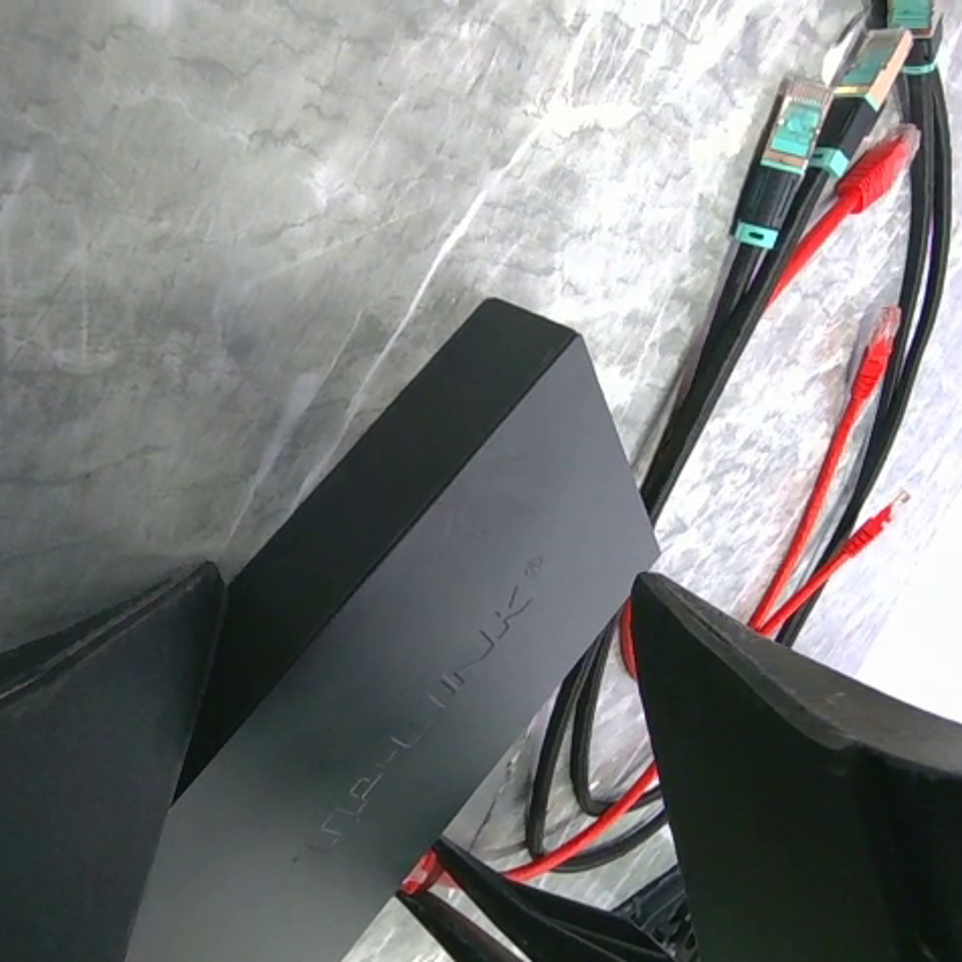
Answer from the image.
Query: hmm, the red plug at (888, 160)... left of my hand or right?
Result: Right
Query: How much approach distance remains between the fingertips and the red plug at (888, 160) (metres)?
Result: 0.173 m
